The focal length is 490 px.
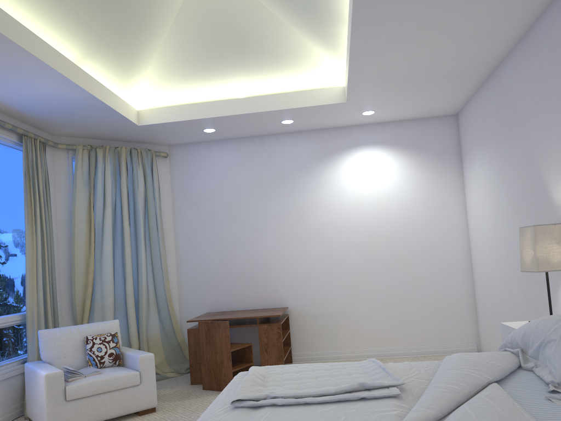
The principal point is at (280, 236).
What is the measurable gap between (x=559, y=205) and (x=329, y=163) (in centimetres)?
263

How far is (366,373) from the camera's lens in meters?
2.21

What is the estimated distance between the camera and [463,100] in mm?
4657

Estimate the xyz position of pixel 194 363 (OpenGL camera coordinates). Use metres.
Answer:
(-0.81, -1.20, -4.57)

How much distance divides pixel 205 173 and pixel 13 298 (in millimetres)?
2292

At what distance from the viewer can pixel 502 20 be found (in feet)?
10.1

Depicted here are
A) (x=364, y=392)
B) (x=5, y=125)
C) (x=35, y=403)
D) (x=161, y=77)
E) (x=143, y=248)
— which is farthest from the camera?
(x=143, y=248)

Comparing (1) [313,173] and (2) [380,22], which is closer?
(2) [380,22]

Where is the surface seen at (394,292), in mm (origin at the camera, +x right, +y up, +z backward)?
(1204, -592, -5140)

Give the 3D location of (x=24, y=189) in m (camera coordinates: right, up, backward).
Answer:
(-2.19, 0.40, -4.16)

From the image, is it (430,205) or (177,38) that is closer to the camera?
(177,38)

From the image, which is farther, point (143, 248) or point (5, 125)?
point (143, 248)

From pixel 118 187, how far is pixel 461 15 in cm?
357

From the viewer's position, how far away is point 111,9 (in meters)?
3.49

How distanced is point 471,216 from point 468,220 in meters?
0.15

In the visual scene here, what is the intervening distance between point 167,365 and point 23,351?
1453 mm

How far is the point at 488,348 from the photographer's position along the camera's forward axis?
474 centimetres

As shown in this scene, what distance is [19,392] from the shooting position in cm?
398

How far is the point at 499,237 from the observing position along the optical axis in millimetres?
4139

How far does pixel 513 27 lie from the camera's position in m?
3.19

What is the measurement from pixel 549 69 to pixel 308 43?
199 centimetres

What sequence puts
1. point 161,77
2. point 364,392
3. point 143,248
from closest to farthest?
point 364,392
point 161,77
point 143,248

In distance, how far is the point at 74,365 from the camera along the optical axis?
12.4 feet
